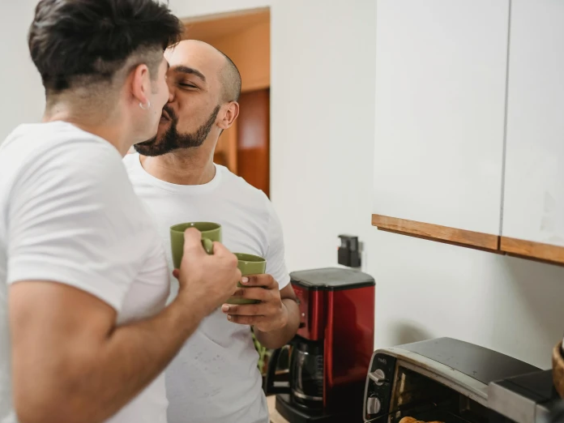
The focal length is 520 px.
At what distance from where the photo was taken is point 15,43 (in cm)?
245

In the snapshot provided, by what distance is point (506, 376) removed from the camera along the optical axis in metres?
1.07

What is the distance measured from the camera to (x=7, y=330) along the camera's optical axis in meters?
0.67

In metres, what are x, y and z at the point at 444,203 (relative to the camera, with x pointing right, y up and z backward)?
(0.34, 0.02, -1.10)

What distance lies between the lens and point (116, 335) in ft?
2.00

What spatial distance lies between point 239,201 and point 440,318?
0.69 m

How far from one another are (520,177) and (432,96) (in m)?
0.28

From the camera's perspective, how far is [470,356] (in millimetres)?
1186

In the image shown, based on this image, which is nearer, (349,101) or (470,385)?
(470,385)

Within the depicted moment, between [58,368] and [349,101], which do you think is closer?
[58,368]

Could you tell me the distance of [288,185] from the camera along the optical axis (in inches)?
81.5

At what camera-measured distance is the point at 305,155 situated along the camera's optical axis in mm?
1970

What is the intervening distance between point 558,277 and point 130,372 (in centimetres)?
99

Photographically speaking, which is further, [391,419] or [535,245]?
[391,419]

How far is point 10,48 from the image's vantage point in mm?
2442

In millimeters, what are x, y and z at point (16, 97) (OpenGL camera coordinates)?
(-1283, 550, -2477)

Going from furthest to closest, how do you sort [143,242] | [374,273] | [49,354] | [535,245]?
[374,273], [535,245], [143,242], [49,354]

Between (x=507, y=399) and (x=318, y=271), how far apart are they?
848 millimetres

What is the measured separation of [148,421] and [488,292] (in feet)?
3.08

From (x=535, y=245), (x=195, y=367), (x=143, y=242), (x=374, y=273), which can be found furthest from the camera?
(x=374, y=273)

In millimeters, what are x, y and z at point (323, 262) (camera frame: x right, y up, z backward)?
(155, -191, -1934)

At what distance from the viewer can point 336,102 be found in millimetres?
1808

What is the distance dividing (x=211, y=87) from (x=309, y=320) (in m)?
0.69
